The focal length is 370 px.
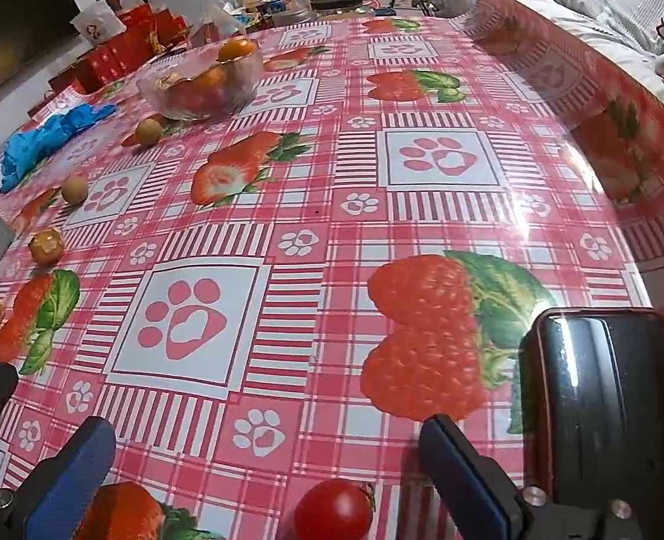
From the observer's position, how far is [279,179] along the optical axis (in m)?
0.22

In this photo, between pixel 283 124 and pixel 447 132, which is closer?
pixel 447 132

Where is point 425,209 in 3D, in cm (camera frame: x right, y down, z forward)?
(4.9, -3.2, 18.6)

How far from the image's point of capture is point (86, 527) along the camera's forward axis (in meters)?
0.10

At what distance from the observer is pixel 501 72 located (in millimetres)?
299

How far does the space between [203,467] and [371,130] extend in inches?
8.93

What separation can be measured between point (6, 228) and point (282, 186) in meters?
0.28

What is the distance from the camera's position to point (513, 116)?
0.791ft

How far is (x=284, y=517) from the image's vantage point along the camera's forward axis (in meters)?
0.10

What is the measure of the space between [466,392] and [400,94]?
24.8 cm

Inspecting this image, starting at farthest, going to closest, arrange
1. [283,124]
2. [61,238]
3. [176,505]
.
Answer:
[283,124] → [61,238] → [176,505]

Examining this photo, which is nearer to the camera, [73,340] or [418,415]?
[418,415]

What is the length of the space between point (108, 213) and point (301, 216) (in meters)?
0.16

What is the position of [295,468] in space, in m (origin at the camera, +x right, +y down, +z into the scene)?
(-0.011, 0.068, 0.112)

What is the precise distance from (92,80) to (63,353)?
6.947 ft

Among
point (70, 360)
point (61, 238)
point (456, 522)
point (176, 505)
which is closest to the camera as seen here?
point (456, 522)

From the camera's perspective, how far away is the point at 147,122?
0.952 ft

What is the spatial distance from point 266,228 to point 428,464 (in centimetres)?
14.0

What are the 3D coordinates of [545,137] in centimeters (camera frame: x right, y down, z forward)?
(15.7, -9.8, 22.0)

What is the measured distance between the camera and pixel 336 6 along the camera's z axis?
2.057 feet

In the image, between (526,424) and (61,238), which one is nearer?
(526,424)

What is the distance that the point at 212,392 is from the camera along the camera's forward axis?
0.13m

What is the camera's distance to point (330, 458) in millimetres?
113
